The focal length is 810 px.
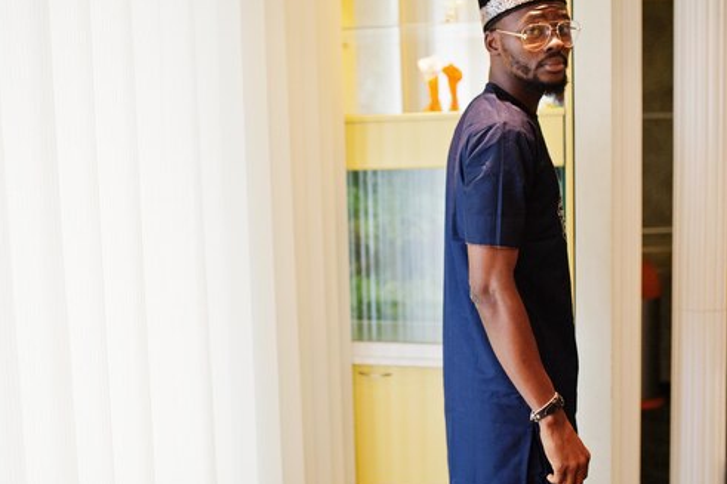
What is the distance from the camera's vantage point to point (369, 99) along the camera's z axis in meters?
2.45

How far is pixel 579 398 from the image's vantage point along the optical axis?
219cm

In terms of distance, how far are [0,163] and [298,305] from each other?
1.02 m

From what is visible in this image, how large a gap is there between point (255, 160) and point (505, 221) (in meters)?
0.65

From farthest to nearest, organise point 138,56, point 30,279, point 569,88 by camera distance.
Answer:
point 569,88, point 138,56, point 30,279

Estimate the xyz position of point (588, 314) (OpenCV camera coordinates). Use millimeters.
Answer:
(599, 193, 2151)

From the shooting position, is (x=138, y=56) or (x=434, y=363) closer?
(x=138, y=56)

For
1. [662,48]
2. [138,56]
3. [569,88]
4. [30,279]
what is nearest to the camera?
[30,279]

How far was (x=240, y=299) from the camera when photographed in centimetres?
177

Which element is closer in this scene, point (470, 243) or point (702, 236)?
point (470, 243)

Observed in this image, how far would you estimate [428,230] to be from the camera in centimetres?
238

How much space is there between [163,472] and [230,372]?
0.29m

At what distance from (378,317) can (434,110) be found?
0.64 m

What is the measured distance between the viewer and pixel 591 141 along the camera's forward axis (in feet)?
6.89

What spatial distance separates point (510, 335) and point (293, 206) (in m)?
0.73

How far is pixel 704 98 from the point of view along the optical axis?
2167 millimetres

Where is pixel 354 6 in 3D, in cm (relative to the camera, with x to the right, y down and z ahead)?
(-3, -73, 250)

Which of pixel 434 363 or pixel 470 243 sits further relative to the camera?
pixel 434 363

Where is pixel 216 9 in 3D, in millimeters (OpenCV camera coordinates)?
(-302, -479, 1657)

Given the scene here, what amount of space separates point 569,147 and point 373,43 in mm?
672

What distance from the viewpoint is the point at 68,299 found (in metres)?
1.27

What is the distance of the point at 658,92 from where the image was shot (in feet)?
14.5

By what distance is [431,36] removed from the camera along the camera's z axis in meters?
2.36
